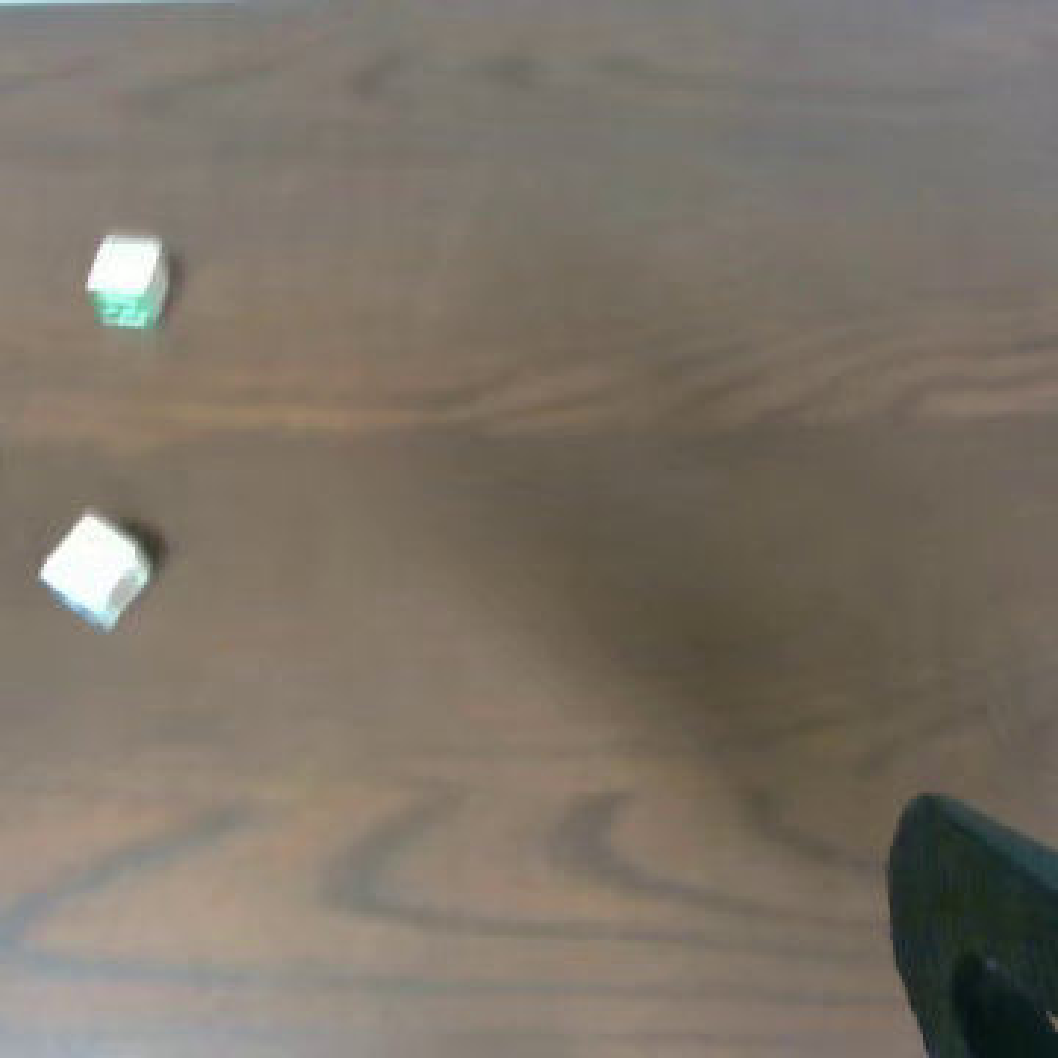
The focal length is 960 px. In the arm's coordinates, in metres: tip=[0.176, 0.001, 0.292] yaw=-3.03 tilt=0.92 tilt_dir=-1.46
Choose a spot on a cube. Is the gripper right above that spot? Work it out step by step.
Cube: pixel (124, 283)
Spot straight below the gripper: (408, 991)
Offset right in the picture ≈ -0.147 m
Offset up in the picture ≈ 0.316 m
Picture right, in the arm's axes = (cos(yaw), sin(yaw)) = (cos(-3.03), sin(-3.03)) = (-0.994, -0.111)
Picture up, in the arm's axes = (-sin(yaw), cos(yaw)) = (0.111, -0.994)
Move = offset right · picture right + offset up · picture up = -0.147 · (-0.994, -0.111) + 0.316 · (0.111, -0.994) = (0.181, -0.298) m
New position = tip + move = (0.176, 0.001) + (0.181, -0.298) = (0.357, -0.297) m
Length of the move = √(0.181² + (-0.298)²) = 0.349 m
Lined up (within 0.02 m)? 0.349 ≥ 0.02, so no
